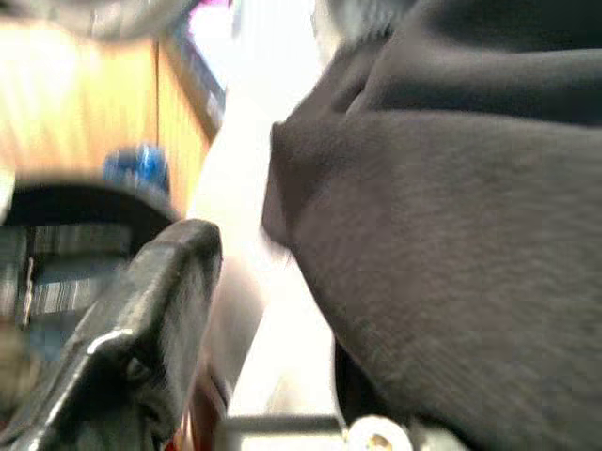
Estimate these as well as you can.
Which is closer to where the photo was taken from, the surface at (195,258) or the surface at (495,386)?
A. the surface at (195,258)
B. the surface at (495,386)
B
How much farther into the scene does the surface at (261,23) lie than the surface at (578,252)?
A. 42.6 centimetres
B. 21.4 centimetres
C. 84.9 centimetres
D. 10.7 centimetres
B
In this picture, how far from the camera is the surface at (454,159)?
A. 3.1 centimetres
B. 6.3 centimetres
B
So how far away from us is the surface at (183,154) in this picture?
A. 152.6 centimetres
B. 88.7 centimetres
B
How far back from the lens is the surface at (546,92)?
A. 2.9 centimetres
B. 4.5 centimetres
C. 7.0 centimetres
C
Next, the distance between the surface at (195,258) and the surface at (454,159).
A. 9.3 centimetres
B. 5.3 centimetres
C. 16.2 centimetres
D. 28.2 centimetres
B
